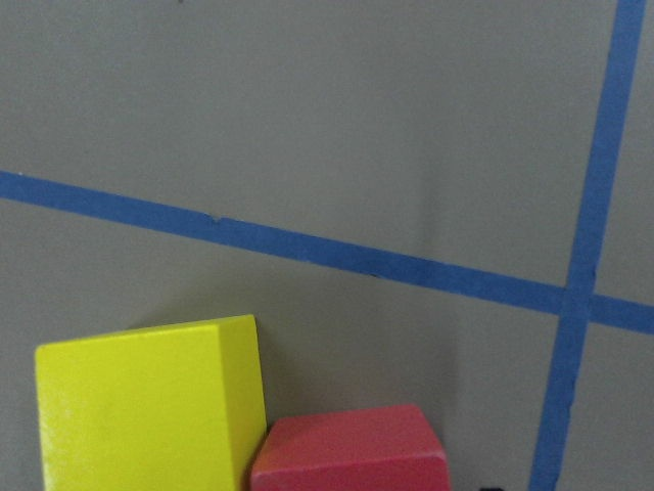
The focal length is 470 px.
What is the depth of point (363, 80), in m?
0.17
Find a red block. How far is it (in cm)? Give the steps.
Location: (384, 449)
Opposite edges: (262, 448), (441, 448)
Size in the image = 441 − 262 = 179 px
Actual size ≈ 5.0 cm
Depth = focal length × actual size ÷ size in the image = 470 × 5.0 ÷ 179 = 13.1 cm
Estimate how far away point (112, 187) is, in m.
0.17
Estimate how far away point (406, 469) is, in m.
0.12
